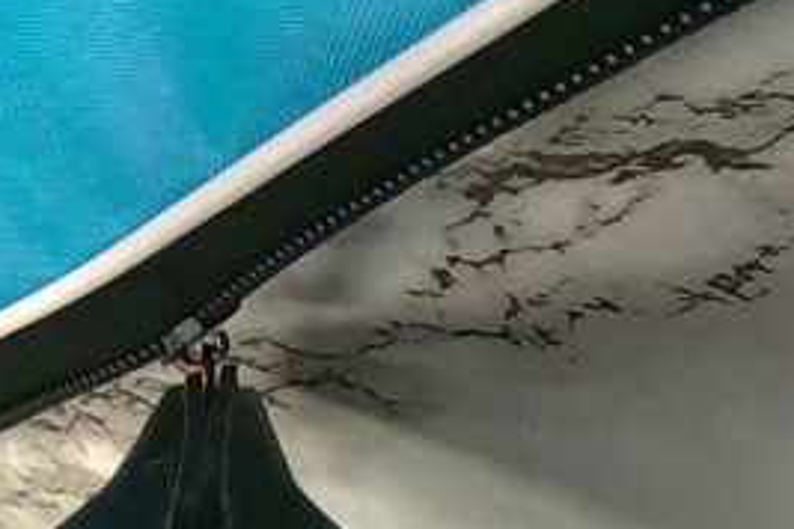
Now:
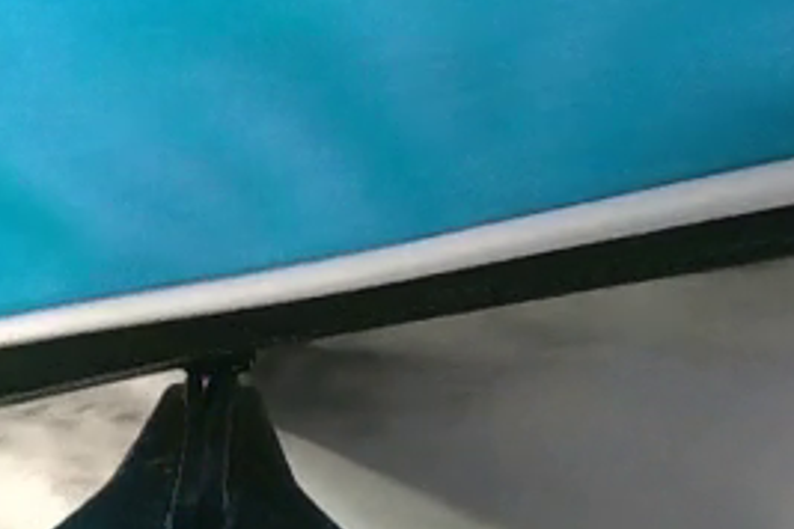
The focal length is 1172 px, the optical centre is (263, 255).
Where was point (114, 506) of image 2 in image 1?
on the gripper
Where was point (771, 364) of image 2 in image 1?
[568, 421]
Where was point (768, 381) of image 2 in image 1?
[569, 435]
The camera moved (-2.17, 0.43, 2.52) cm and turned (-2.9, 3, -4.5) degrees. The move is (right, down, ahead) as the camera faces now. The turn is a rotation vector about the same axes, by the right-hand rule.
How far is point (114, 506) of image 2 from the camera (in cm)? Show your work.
Same point in image 1: it moves with the camera, so can't triangulate
Estimated depth: about 10.2 cm
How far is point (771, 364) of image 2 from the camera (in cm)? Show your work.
Same point in image 1: (568, 421)
Lens distortion: small
Corrected for the turn = (568, 421) rotated by (2.9, -3, 4.5) degrees = (490, 380)
Parallax in x = 490 - 771 = -281 px
Pixels from centre = 490 - 263 = 227 px
Depth = (focal length * move right - pixels from centre * move ahead) / parallax = (1172 * (-2.17) - 227 * 2.52) / (-281) = (-2543.24 - 572.04) / (-281) = -3115.28 / (-281) = 11.1 cm
